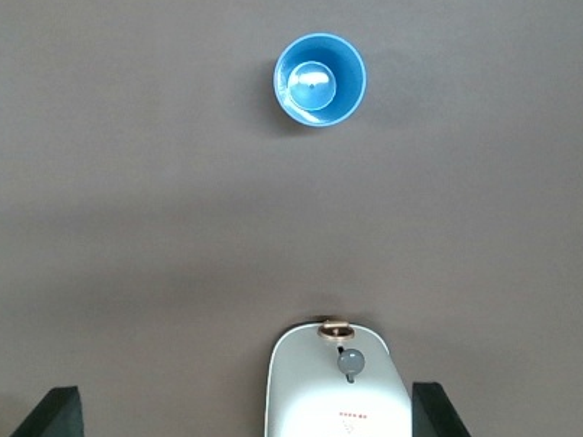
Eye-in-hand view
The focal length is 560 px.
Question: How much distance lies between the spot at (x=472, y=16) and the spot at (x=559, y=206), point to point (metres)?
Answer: 0.233

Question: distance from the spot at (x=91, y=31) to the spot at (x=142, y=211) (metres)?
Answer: 0.201

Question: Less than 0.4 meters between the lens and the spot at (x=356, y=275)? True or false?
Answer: false

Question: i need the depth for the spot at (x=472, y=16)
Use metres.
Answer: 0.589

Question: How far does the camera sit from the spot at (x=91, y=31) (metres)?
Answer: 0.580

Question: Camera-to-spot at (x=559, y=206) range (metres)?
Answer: 0.632

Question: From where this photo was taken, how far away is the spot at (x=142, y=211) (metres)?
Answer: 0.620

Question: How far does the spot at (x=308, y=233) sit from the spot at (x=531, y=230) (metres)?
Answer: 0.252

